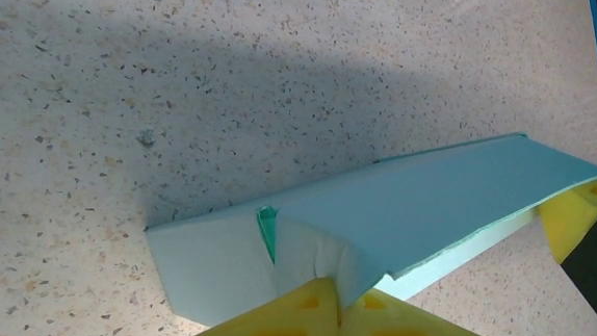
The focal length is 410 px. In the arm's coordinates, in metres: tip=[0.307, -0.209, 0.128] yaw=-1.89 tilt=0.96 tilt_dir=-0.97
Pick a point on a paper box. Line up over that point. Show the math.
Paper box: pixel (415, 208)
Going straight down, the gripper lands at: (239, 289)
Gap right in the picture ≈ 0.026 m
Gap up in the picture ≈ 0.023 m
Picture right, in the arm's axes = (cos(yaw), sin(yaw)) = (cos(-1.89), sin(-1.89)) = (-0.314, -0.949)
Picture up, in the arm's axes = (-sin(yaw), cos(yaw)) = (0.949, -0.314)
Move = gap right · picture right + gap up · picture up = 0.026 · (-0.314, -0.949) + 0.023 · (0.949, -0.314) = (0.014, -0.032) m
Goal = tip + move = (0.307, -0.209) + (0.014, -0.032) = (0.321, -0.241) m
Distance to move = √(0.014² + (-0.032)²) = 0.035 m
Already lined up (within 0.02 m)? 0.035 ≥ 0.02, so no
